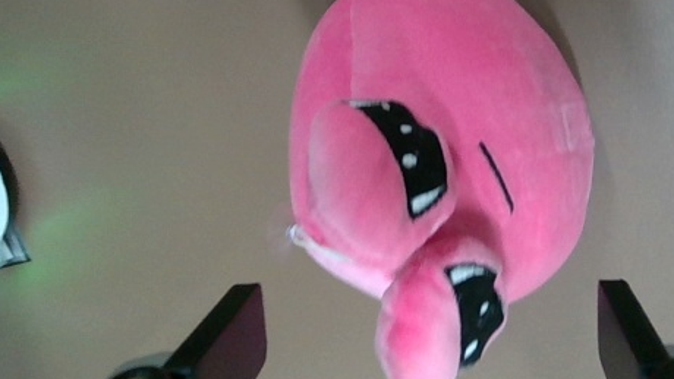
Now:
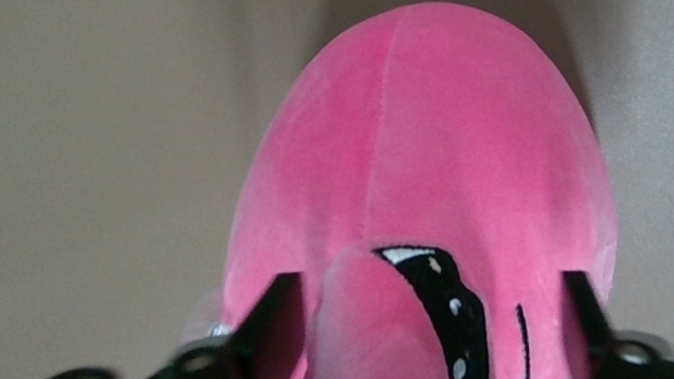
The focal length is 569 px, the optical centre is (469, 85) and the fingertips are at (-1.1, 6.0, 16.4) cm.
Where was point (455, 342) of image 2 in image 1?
[404, 145]
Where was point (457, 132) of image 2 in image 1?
[404, 35]
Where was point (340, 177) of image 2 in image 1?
[333, 89]
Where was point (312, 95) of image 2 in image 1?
[313, 49]
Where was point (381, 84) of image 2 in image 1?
[350, 23]
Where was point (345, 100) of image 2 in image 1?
[329, 42]
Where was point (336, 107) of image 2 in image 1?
[325, 49]
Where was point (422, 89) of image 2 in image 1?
[377, 16]
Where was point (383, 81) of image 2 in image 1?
[351, 21]
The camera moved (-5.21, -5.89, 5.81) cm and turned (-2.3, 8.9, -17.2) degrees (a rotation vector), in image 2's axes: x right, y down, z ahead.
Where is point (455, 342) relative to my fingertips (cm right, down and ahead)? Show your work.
Same point in image 1: (404, 145)
Lens distortion: small
Without the rotation = (404, 145) rotated by (2.3, -8.9, 17.2) degrees = (302, 88)
Parallax in y = 88 - 342 = -254 px
Pixels from centre = 88 - 85 = 3 px
Depth = (focal length · move down - pixels from centre · move ahead) / parallax = (569 · (-5.89) - 3 · 5.81) / (-254) = (-3351.41 - 17.43) / (-254) = -3368.84 / (-254) = 13.3 cm
Right of the camera = (x - centre x) · depth / focal length = (455 - 469) · 13.3 / 569 = -0.3 cm
Down from the camera = (y - centre y) · depth / focal length = (342 - 85) · 13.3 / 569 = 6.0 cm
Offset = (right, down, depth) - fingertips = (-0.3, 6.0, 13.3) - (-1.1, 6.0, 16.4) = (0.8, 0.0, -3.1) cm
Between the fingers? maybe
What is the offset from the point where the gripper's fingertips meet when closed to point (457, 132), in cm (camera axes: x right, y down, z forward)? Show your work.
Same point in image 1: (404, 35)
Lens distortion: small
Without the rotation = (404, 35) rotated by (2.3, -8.9, 17.2) degrees = (335, -21)
Parallax in y = -21 - 132 = -153 px
Pixels from centre = -21 - 85 = -106 px
Depth = (focal length · move down - pixels from centre · move ahead) / parallax = (569 · (-5.89) - (-106) · 5.81) / (-153) = (-3351.41 - (-615.86)) / (-153) = -2735.55 / (-153) = 17.9 cm
Right of the camera = (x - centre x) · depth / focal length = (457 - 469) · 17.9 / 569 = -0.4 cm
Down from the camera = (y - centre y) · depth / focal length = (132 - 85) · 17.9 / 569 = 1.5 cm
Offset = (right, down, depth) - fingertips = (-0.4, 1.5, 17.9) - (-1.1, 6.0, 16.4) = (0.7, -4.5, 1.5) cm
Between the fingers? no
